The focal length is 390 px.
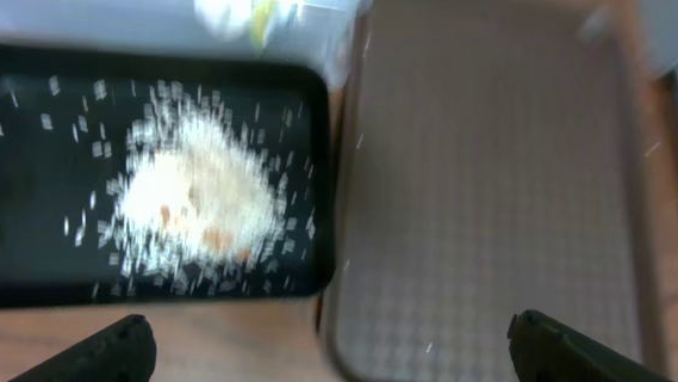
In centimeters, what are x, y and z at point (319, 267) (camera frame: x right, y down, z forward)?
(-1.5, 6.0, 29.9)

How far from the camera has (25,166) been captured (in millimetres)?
282

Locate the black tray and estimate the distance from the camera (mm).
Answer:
[17,221], 270 mm

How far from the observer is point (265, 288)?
0.29 m

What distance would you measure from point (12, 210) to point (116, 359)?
0.27m

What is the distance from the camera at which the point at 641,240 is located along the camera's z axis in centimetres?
37.1

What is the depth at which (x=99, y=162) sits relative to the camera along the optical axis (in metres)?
0.29

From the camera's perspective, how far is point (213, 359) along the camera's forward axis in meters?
0.27

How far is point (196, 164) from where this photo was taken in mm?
304

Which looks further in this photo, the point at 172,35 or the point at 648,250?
the point at 648,250

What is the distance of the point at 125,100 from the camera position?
310mm

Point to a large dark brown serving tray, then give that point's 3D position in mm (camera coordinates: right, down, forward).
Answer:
(493, 196), at (140, 5, 353)

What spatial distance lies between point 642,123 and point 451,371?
33.7 centimetres

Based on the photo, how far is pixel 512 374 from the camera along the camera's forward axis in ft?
1.02

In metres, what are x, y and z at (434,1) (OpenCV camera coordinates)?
(0.098, -0.196, 0.404)

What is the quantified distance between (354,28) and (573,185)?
25.9 cm

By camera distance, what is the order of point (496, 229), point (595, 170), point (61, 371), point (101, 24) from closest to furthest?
point (61, 371)
point (101, 24)
point (496, 229)
point (595, 170)

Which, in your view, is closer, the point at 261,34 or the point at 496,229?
the point at 261,34

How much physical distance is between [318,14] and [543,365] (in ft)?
0.87
